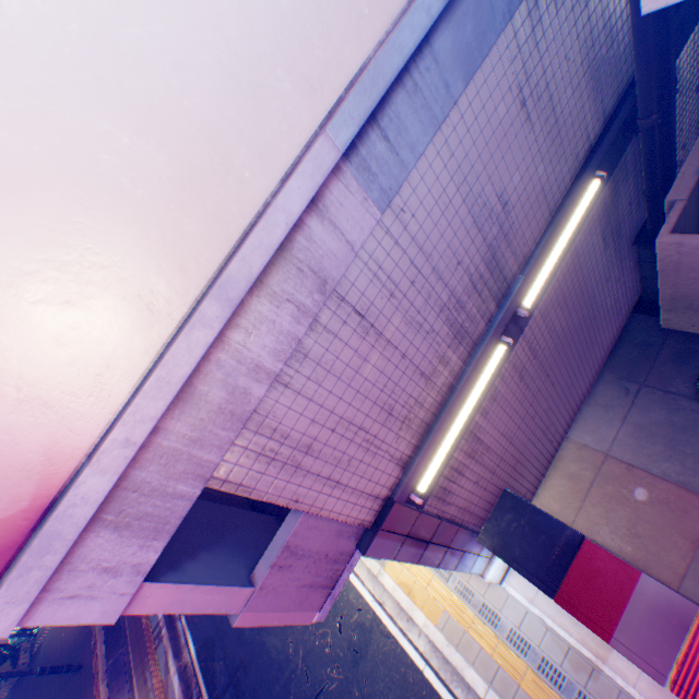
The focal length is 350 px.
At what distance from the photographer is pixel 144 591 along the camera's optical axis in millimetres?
2539

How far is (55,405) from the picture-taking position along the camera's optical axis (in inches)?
73.7

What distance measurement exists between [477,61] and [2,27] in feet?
10.4

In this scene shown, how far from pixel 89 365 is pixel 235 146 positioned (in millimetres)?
1491

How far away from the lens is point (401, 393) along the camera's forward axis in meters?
3.59

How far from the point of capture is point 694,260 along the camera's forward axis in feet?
13.9

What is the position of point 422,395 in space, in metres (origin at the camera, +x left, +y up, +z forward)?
(-0.79, -0.51, 3.81)

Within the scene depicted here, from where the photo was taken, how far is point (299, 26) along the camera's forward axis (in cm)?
209

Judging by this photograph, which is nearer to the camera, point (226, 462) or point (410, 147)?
point (226, 462)

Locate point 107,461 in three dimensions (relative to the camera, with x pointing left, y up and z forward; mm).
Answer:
(1394, -645, 2014)

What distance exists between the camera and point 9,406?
1.76 meters

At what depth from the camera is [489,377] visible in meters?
4.55

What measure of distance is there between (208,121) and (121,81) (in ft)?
1.33

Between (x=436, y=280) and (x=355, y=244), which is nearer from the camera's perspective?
(x=355, y=244)

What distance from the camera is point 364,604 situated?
8062 millimetres

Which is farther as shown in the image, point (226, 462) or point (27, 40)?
point (226, 462)

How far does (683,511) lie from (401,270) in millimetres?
6325

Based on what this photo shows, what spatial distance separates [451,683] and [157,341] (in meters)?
8.14

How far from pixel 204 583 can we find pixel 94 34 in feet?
11.7

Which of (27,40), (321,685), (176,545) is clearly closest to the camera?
(27,40)

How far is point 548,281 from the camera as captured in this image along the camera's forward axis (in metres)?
4.81

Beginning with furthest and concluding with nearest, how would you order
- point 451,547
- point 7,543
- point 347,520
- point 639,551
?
1. point 639,551
2. point 451,547
3. point 347,520
4. point 7,543

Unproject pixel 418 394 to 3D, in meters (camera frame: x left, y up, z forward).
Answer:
(-0.75, -0.49, 3.77)
